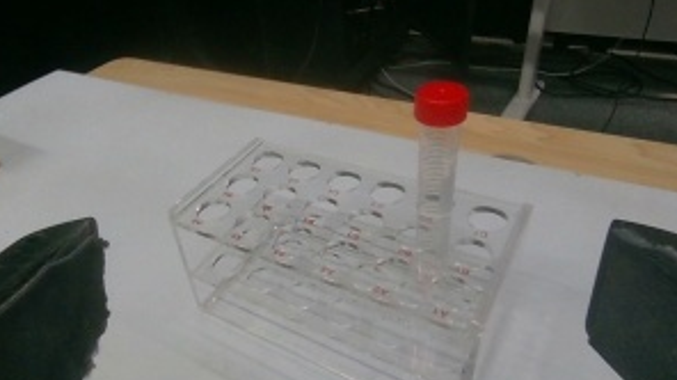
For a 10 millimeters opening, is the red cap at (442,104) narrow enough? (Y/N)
N
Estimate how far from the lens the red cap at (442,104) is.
192 millimeters
